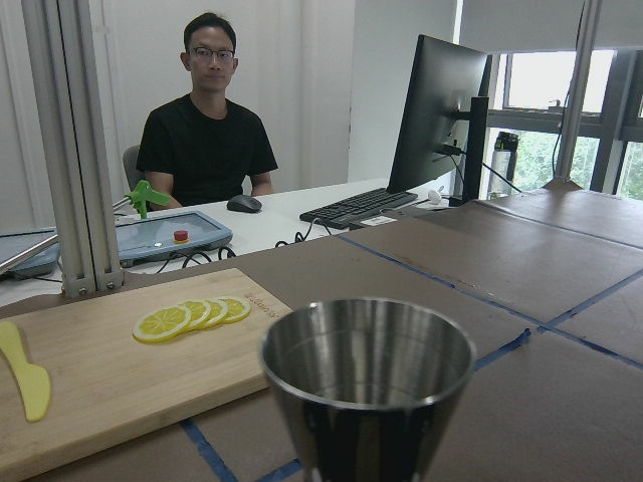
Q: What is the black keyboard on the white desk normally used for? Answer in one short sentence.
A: It is normally used for typing on a computer.
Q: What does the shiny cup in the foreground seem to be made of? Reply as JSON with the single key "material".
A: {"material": "metal"}
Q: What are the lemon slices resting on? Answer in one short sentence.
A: The lemon slices are resting on a cutting board.
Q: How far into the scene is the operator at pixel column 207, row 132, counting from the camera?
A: It's about 5.6 ft away.
